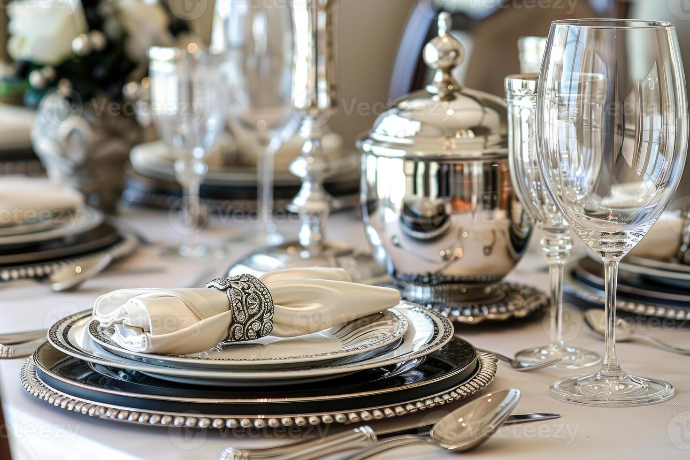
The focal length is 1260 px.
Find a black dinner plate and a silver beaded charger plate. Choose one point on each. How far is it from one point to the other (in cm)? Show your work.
Black dinner plate: pixel (261, 400), depth ≈ 80.9 cm
Silver beaded charger plate: pixel (258, 421), depth ≈ 79.7 cm
Offset in the image plane ≈ 1.2 cm
Depth offset = 80.9 − 79.7 = 1.2 cm
Distance = √(offset in the image plane² + depth offset²) = √(1.2² + 1.2²) = 1.7 cm
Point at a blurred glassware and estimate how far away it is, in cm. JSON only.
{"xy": [541, 216], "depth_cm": 100.3}
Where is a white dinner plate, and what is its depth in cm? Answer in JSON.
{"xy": [412, 348], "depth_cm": 87.4}
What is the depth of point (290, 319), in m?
0.90
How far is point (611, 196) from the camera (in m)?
0.87
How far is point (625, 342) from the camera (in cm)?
103.6
